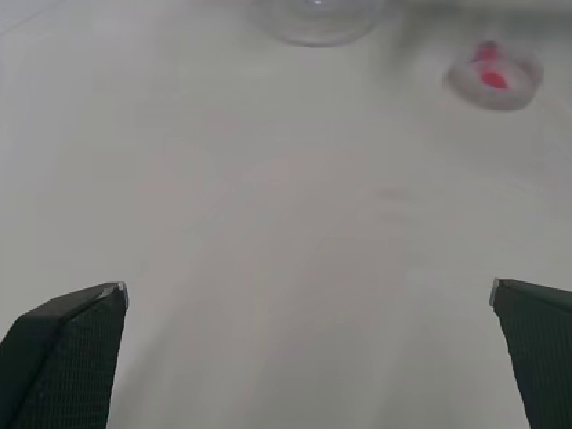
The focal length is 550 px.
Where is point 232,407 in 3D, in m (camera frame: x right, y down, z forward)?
(-0.015, 0.056, 0.153)

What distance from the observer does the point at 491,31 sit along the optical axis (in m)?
0.305

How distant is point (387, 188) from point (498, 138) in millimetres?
62

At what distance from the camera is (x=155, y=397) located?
0.153m

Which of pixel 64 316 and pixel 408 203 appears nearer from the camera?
pixel 64 316

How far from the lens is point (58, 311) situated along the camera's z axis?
78 mm

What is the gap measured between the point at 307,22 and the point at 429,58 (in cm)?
7.0

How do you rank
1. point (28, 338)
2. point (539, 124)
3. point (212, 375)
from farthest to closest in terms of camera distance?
point (539, 124), point (212, 375), point (28, 338)

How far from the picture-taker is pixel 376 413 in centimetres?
14.9

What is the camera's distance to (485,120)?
25.1 cm

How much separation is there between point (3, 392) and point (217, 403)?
99 mm

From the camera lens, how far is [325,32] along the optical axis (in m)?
0.301

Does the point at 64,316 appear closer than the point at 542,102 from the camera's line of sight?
Yes

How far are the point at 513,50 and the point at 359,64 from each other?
0.082m

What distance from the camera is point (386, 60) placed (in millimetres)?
284

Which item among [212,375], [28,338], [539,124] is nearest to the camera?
[28,338]

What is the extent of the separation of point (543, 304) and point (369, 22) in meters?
0.252

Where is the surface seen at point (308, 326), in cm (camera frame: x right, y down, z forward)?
(0.7, 3.6, 17.1)

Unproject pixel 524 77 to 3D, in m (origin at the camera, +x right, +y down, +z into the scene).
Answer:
(0.117, -0.067, 0.275)

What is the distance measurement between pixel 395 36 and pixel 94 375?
0.265 m

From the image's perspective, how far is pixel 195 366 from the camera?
161mm

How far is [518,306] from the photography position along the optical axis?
9.5 centimetres

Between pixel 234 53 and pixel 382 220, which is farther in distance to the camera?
pixel 234 53
